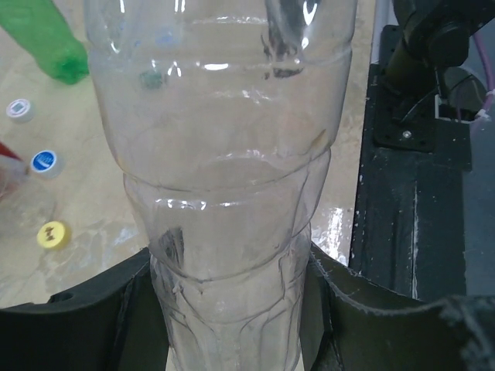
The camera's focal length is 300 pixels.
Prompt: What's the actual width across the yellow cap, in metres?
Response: 0.032 m

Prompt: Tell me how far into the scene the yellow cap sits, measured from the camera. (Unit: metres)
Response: 0.316 m

